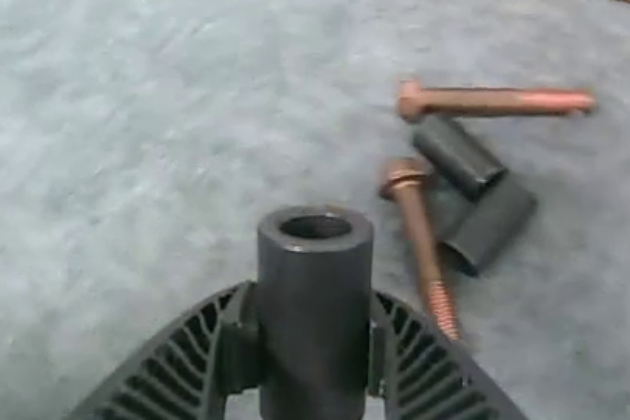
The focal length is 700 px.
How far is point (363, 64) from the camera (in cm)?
29.7
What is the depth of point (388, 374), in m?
0.106
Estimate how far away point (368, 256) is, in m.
0.118
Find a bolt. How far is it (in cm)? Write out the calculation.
Location: (416, 101)
Opposite edges: (398, 100), (595, 100)
Size in the image = 595 - 398 = 197 px
Physical size ≈ 7.5 cm
Depth = focal length × physical size / size in the image = 700 × 7.5 / 197 = 26.6 cm
